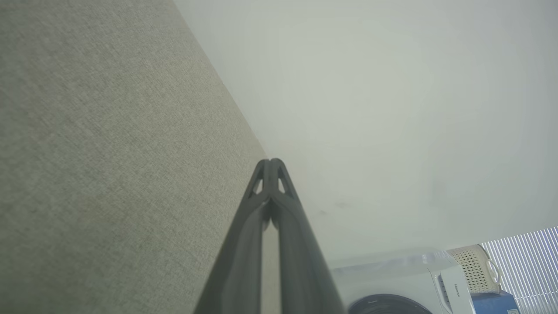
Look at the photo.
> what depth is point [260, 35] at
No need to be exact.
54cm.
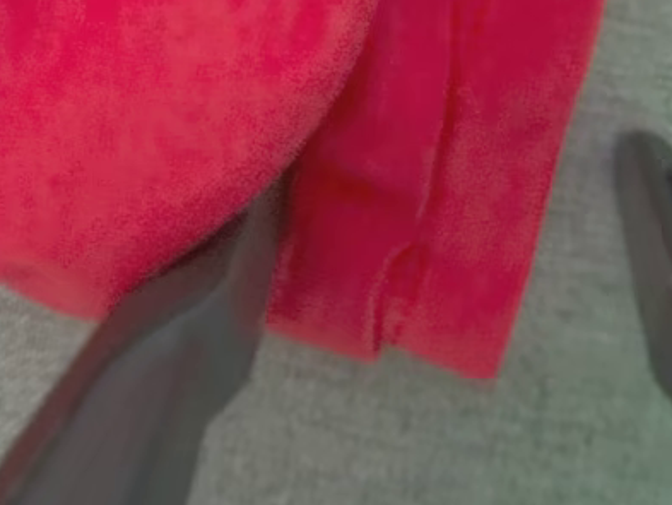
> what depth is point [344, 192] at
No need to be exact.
10cm.
